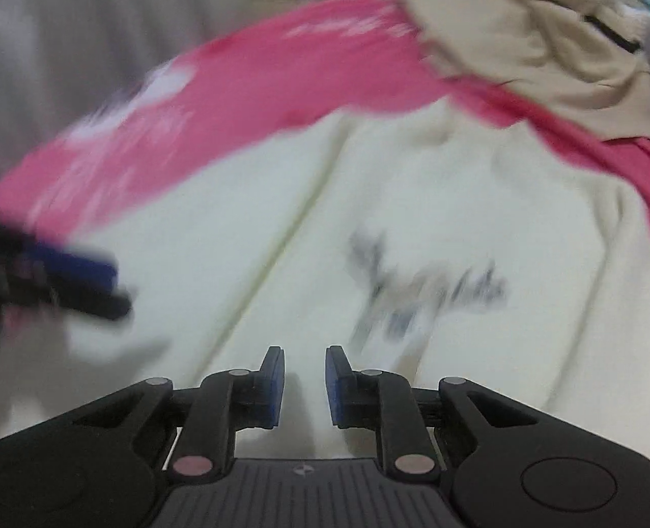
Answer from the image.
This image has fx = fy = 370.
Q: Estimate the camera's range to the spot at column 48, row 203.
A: 294 millimeters
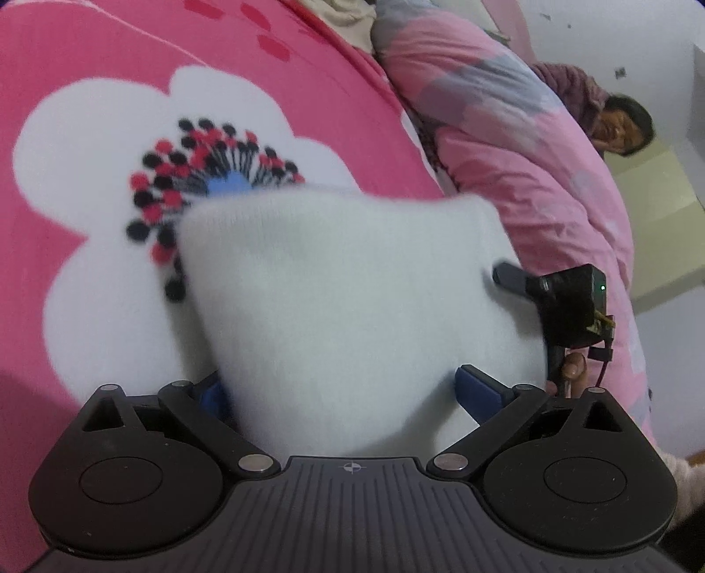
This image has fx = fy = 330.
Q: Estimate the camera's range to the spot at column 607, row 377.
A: 341 millimeters
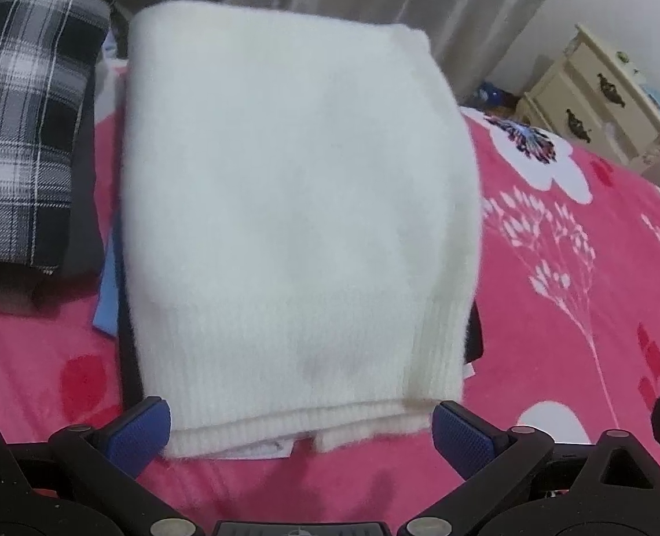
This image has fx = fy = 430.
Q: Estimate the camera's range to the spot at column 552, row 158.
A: 458 millimeters
